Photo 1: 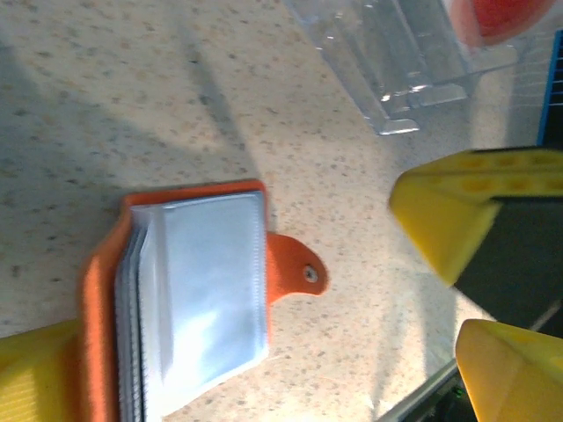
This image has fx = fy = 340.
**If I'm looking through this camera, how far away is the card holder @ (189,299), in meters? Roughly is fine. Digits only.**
0.15

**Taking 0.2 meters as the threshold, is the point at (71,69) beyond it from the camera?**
no

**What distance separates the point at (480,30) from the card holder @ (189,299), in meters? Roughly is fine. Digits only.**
0.22

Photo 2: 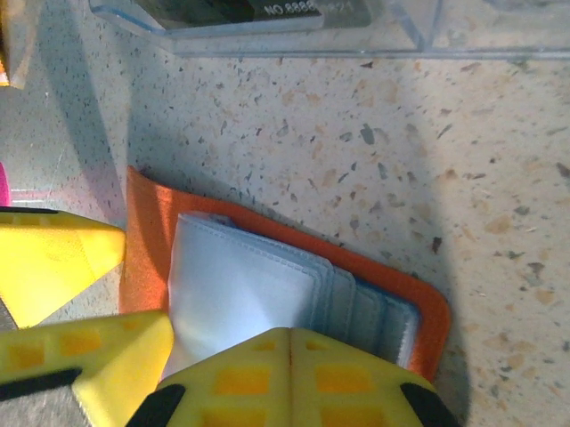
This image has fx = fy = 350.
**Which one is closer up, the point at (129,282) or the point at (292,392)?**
point at (292,392)

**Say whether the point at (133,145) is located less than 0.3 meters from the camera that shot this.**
yes

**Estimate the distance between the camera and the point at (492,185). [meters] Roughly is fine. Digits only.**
0.07

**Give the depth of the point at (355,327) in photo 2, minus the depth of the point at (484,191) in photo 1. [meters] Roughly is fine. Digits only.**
-0.03

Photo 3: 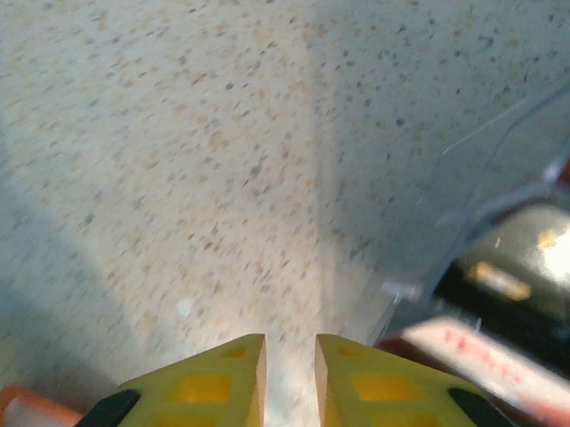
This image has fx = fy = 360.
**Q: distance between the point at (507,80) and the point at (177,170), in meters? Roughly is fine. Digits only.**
0.14

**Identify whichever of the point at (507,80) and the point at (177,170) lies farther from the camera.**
point at (177,170)

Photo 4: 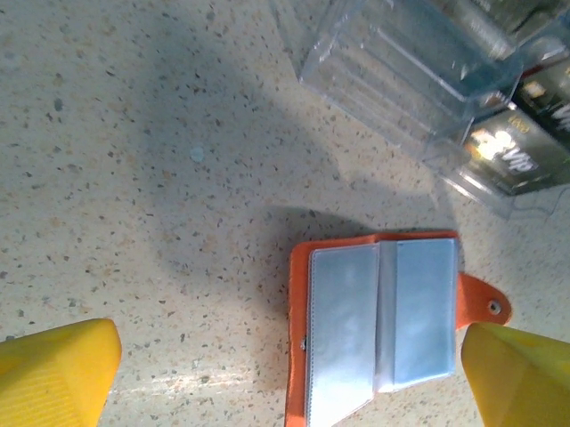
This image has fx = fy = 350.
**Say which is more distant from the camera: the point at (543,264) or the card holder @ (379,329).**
point at (543,264)

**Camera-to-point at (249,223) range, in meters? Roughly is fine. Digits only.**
0.19

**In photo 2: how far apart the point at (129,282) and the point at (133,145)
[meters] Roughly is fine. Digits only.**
0.06

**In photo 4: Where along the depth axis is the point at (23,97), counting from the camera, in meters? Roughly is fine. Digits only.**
0.15

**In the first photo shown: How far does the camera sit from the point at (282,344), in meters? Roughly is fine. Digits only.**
0.21

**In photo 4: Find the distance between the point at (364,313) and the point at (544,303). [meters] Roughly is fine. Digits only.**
0.20

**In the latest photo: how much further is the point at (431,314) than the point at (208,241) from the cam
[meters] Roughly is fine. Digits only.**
0.05

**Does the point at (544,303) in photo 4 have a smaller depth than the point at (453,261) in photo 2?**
no

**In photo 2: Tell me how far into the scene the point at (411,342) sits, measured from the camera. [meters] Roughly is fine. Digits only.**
0.08

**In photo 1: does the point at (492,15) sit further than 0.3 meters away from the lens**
no

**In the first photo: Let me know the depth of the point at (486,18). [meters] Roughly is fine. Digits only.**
0.20

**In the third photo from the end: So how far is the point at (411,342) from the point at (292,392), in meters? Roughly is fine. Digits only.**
0.03

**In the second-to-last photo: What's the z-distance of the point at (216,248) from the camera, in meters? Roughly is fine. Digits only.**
0.16

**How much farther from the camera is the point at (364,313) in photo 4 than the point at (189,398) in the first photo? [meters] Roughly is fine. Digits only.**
0.03

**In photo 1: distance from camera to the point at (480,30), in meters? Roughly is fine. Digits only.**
0.20

